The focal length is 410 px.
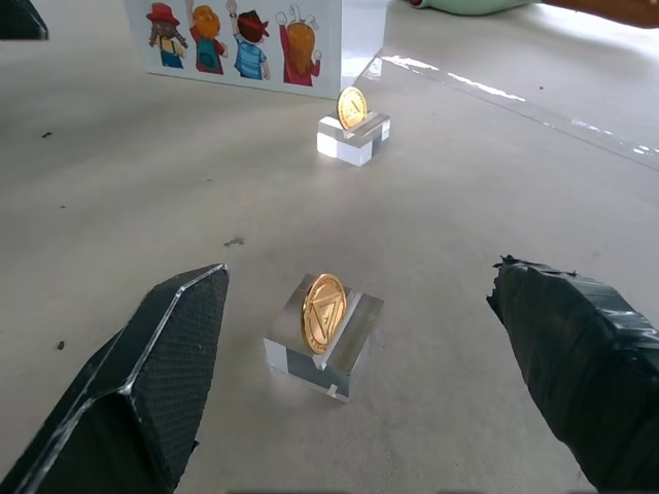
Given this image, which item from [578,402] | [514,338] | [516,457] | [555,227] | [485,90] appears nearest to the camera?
[578,402]

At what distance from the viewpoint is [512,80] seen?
31.6cm

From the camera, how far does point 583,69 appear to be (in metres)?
0.330

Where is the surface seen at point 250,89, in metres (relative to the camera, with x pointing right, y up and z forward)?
(-0.052, 0.116, 0.295)

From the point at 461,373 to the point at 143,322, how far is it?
0.349 ft

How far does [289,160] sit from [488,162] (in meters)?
0.114

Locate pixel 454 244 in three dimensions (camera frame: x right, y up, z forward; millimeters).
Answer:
(59, 1, 181)

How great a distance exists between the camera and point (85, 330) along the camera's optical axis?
14.9 centimetres

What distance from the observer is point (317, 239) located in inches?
7.27

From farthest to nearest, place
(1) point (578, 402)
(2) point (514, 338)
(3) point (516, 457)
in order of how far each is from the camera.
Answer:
(3) point (516, 457), (2) point (514, 338), (1) point (578, 402)

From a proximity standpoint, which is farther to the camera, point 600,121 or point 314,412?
point 600,121

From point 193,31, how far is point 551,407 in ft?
1.003

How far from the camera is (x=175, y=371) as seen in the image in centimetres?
6.9

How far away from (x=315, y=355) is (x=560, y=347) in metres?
0.070

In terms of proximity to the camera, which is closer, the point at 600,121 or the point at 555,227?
the point at 555,227

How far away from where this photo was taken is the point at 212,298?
89 mm

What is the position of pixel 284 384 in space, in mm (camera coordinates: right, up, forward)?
(-13, -45, 134)

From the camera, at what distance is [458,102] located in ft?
0.951

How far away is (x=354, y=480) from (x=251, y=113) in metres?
0.230

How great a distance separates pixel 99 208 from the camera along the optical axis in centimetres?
20.2

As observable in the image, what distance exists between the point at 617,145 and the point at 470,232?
134 millimetres

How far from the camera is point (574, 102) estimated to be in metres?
0.287
